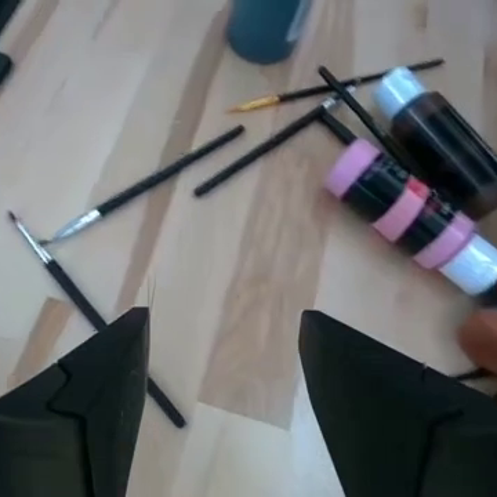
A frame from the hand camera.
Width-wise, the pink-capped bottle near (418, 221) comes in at 3 cm.
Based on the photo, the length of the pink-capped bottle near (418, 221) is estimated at 10 cm.
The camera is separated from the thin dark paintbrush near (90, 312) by 22 cm.
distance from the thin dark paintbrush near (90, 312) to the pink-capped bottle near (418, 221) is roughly 17 cm
